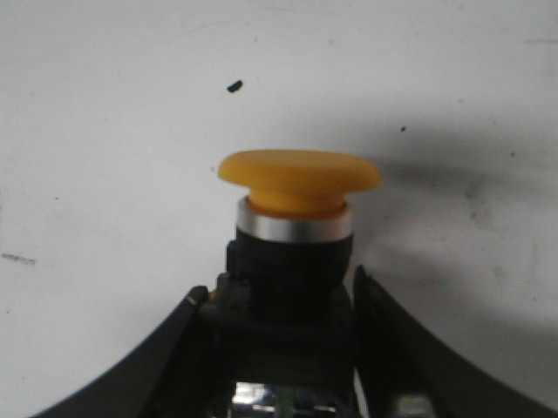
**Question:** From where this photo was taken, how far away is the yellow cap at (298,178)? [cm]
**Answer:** Approximately 9.7 cm.

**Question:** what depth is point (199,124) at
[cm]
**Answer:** Approximately 15.9 cm.

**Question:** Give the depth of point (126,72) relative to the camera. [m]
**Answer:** Approximately 0.164 m.

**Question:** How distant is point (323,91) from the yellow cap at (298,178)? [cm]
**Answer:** Approximately 6.2 cm.

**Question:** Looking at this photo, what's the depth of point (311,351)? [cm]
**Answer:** Approximately 9.9 cm.

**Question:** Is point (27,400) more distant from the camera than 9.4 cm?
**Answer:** Yes.

